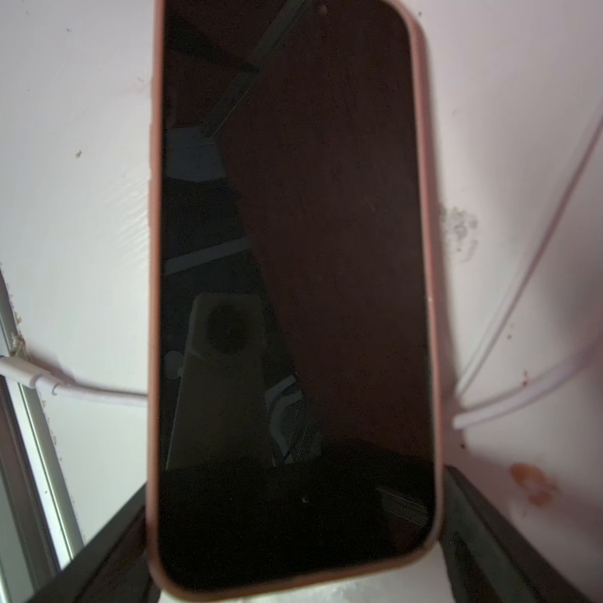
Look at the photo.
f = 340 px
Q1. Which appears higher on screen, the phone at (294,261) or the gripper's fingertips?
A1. the phone at (294,261)

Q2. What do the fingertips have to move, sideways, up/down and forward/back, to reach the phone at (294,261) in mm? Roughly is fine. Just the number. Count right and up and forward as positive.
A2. (-3, +54, +26)

